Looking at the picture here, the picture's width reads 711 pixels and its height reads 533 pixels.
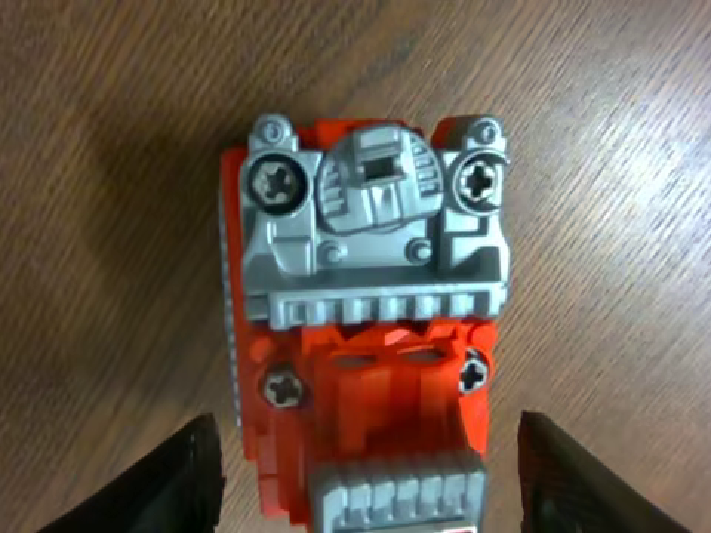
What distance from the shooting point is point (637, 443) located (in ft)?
0.623

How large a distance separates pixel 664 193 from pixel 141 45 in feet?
0.571

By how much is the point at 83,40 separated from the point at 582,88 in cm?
15.0

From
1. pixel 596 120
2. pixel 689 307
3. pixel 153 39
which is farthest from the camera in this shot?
pixel 689 307

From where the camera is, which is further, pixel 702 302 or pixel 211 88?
pixel 702 302

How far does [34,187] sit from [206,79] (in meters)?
0.060

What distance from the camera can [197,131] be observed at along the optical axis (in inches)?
5.58

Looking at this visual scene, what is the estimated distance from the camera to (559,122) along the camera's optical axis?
15.4 cm

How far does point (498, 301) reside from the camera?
9.9cm

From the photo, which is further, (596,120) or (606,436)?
(606,436)

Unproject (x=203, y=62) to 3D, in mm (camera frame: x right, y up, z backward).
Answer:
(-44, 59, -138)

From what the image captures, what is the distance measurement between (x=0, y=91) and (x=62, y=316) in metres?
0.067

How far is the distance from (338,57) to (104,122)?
0.071m

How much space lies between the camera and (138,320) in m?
0.153

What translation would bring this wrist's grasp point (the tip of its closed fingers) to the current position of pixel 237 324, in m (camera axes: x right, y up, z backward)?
(-0.027, 0.021, -0.015)

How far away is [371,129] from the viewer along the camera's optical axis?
0.088 m

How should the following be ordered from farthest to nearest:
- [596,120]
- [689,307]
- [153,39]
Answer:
[689,307] > [596,120] > [153,39]

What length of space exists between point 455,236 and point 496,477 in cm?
12.8

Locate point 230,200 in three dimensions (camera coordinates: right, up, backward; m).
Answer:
(-0.028, 0.015, -0.110)

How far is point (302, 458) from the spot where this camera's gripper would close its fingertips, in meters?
0.015

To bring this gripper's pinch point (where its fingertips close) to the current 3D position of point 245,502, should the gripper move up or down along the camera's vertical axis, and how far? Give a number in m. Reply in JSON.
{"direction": "down", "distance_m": 0.051}

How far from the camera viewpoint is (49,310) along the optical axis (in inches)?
5.86

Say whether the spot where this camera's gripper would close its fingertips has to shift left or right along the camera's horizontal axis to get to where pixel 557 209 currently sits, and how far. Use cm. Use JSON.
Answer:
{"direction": "right", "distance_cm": 6.8}

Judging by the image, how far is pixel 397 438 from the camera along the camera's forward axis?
0.092 m

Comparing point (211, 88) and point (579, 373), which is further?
point (579, 373)

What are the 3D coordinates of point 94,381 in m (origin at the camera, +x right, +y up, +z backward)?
(-0.085, -0.037, -0.156)

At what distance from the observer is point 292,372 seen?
10.1 cm
